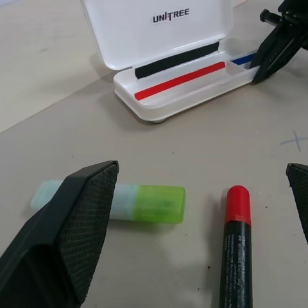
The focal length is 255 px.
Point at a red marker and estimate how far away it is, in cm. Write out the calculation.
Location: (236, 247)
Edge pixels: (222, 247), (251, 247)
Span in pixels = 251 - 222 = 29 px
True span ≈ 1.7 cm
Distance = focal length × true span / span in pixels = 255 × 1.7 / 29 = 14.9 cm
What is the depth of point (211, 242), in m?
0.168
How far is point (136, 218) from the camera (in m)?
0.169
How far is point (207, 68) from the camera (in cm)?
32.0
